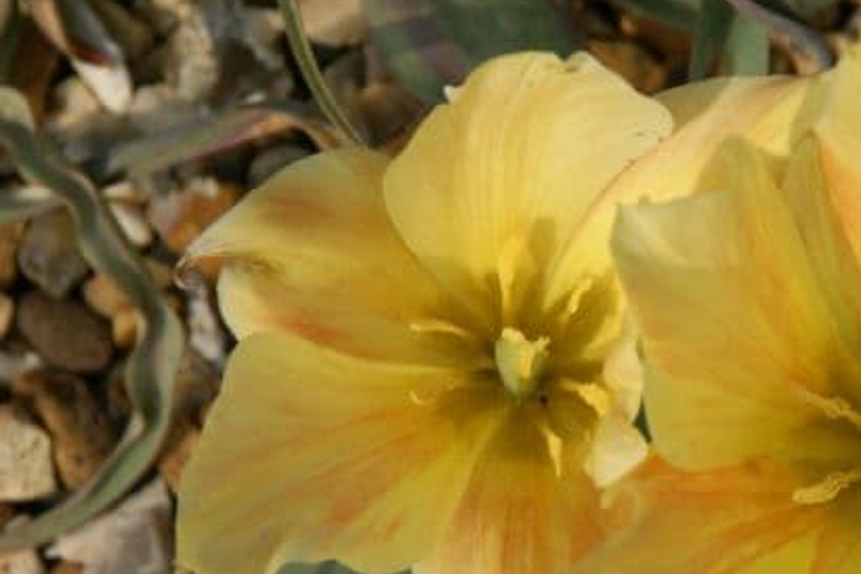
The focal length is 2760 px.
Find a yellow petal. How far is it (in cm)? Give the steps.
Location: (736, 318)
Endpoints: (719, 154), (765, 453)
Span in pixels = √((765 − 719)² + (453 − 154)²) = 303 px
True span ≈ 3.7 cm
Distance from the camera = focal length × true span ÷ span in pixels = 2760 × 3.7 ÷ 303 = 33.7 cm
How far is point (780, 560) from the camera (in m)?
0.345
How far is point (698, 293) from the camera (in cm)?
33.1
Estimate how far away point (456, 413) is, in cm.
36.5
